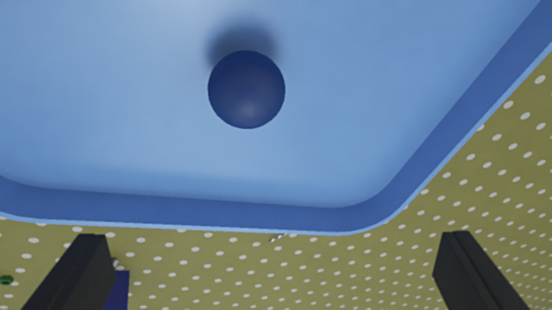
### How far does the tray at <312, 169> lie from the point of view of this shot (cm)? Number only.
31.6

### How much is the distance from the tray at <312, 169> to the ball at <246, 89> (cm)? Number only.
13.2

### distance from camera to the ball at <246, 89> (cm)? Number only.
19.9

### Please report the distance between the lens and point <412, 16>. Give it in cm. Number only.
22.9

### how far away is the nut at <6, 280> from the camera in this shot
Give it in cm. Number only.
35.3

